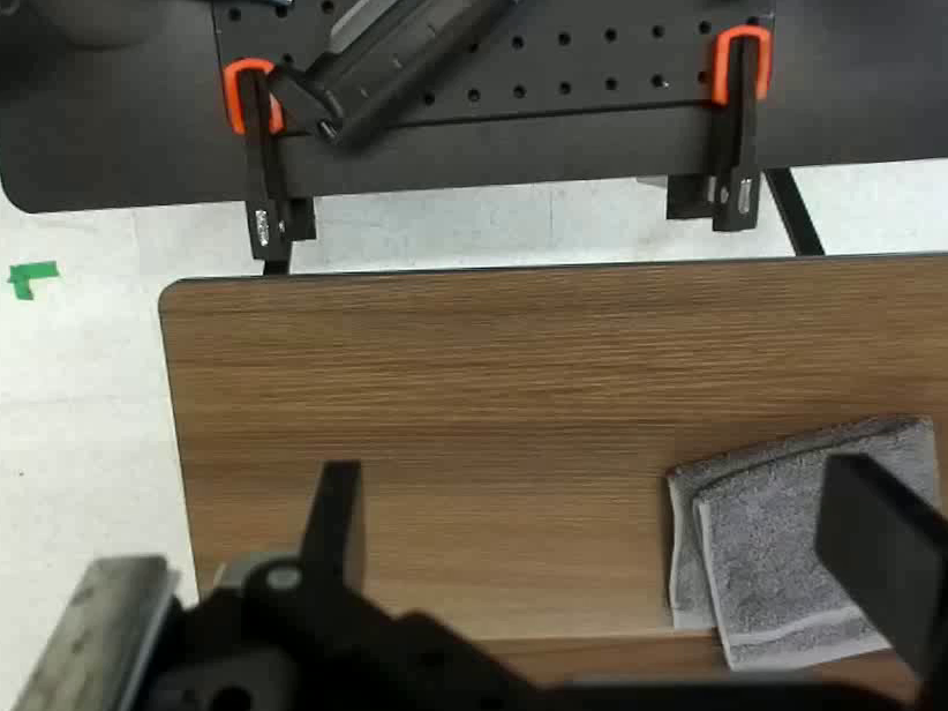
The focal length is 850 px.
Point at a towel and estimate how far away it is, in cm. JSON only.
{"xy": [770, 533], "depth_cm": 59.8}
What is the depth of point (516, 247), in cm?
120.3
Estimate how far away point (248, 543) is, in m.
0.60
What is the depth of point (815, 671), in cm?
64.9
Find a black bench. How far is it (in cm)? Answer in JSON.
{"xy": [511, 152], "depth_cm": 47.5}
